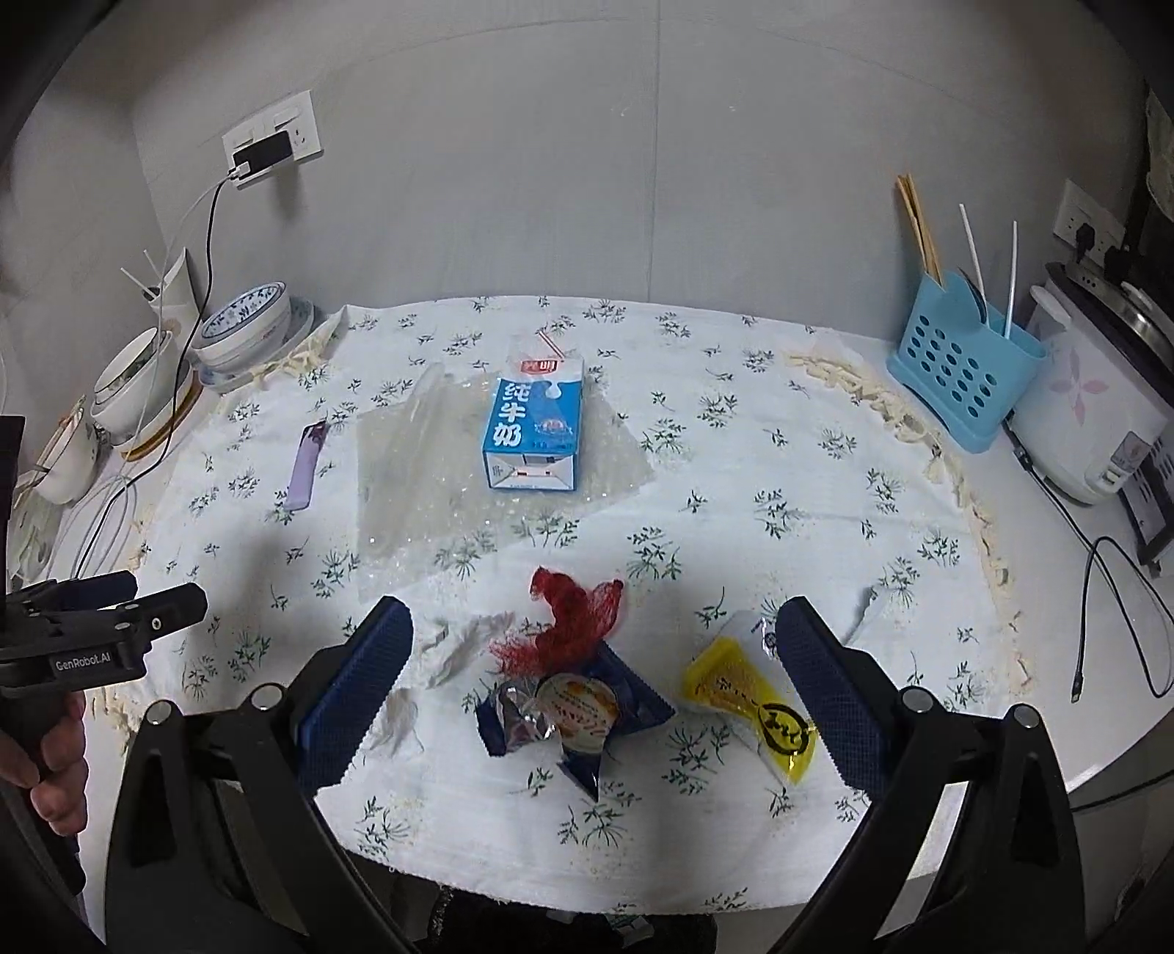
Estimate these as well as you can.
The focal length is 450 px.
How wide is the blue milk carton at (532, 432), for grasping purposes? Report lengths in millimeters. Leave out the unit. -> 64
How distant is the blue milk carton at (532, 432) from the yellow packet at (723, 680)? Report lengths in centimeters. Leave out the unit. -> 20.0
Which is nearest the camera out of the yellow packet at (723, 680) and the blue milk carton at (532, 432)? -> yellow packet
